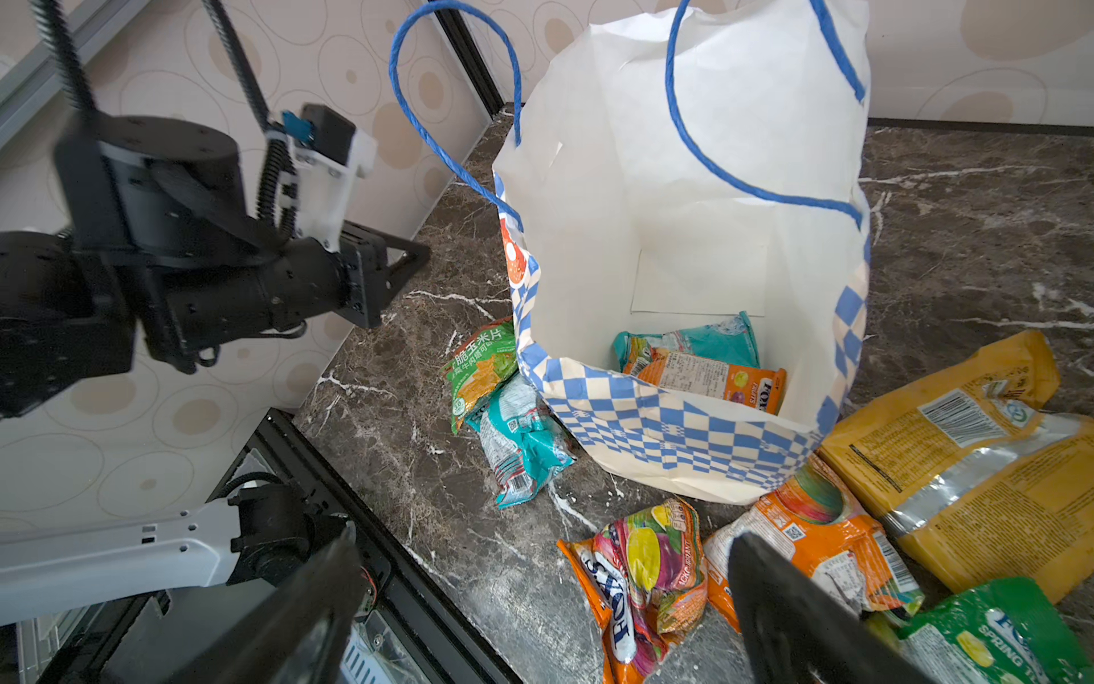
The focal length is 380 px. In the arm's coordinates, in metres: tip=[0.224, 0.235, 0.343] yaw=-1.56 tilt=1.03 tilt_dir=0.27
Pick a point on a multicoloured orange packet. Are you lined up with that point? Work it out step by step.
Multicoloured orange packet: at (640, 568)
Spot straight below the gripper: (675, 568)
Error right in the image ≈ -0.028 m
Error up in the image ≈ 0.000 m
Image right, in the arm's axes = (cos(yaw), sin(yaw)) = (cos(-1.56), sin(-1.56)) = (0.011, -1.000)
Image up, in the arm's axes = (-sin(yaw), cos(yaw)) = (1.000, 0.011)
Move = error right × image right + error up × image up = -0.028 × (0.011, -1.000) + 0.000 × (1.000, 0.011) = (0.000, 0.028) m
Target = tip + move = (0.224, 0.235) + (0.000, 0.028) = (0.224, 0.263) m
Length of the move = √(0.000² + 0.028²) = 0.028 m
Lined up (within 0.02 m)? 0.028 ≥ 0.02, so no
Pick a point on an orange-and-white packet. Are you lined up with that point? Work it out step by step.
Orange-and-white packet: at (823, 526)
Spot straight below the gripper: (675, 568)
Error right in the image ≈ 0.113 m
Error up in the image ≈ 0.028 m
Image right, in the arm's axes = (cos(yaw), sin(yaw)) = (cos(-1.56), sin(-1.56)) = (0.011, -1.000)
Image up, in the arm's axes = (-sin(yaw), cos(yaw)) = (1.000, 0.011)
Move = error right × image right + error up × image up = 0.113 × (0.011, -1.000) + 0.028 × (1.000, 0.011) = (0.029, -0.113) m
Target = tip + move = (0.224, 0.235) + (0.029, -0.113) = (0.253, 0.122) m
Length of the move = √(0.029² + (-0.113)²) = 0.117 m
Lined up (within 0.02 m)? 0.117 ≥ 0.02, so no
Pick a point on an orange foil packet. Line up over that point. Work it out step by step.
Orange foil packet: at (711, 380)
Spot straight below the gripper: (675, 568)
Error right in the image ≈ 0.056 m
Error up in the image ≈ 0.149 m
Image right, in the arm's axes = (cos(yaw), sin(yaw)) = (cos(-1.56), sin(-1.56)) = (0.011, -1.000)
Image up, in the arm's axes = (-sin(yaw), cos(yaw)) = (1.000, 0.011)
Move = error right × image right + error up × image up = 0.056 × (0.011, -1.000) + 0.149 × (1.000, 0.011) = (0.150, -0.054) m
Target = tip + move = (0.224, 0.235) + (0.150, -0.054) = (0.374, 0.181) m
Length of the move = √(0.150² + (-0.054)²) = 0.159 m
Lined up already (within 0.02 m)? 0.159 ≥ 0.02, so no
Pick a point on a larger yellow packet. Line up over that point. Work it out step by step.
Larger yellow packet: at (976, 450)
Spot straight below the gripper: (675, 568)
Error right in the image ≈ 0.232 m
Error up in the image ≈ 0.077 m
Image right, in the arm's axes = (cos(yaw), sin(yaw)) = (cos(-1.56), sin(-1.56)) = (0.011, -1.000)
Image up, in the arm's axes = (-sin(yaw), cos(yaw)) = (1.000, 0.011)
Move = error right × image right + error up × image up = 0.232 × (0.011, -1.000) + 0.077 × (1.000, 0.011) = (0.080, -0.231) m
Target = tip + move = (0.224, 0.235) + (0.080, -0.231) = (0.304, 0.004) m
Length of the move = √(0.080² + (-0.231)²) = 0.244 m
Lined up already (within 0.02 m)? 0.244 ≥ 0.02, so no
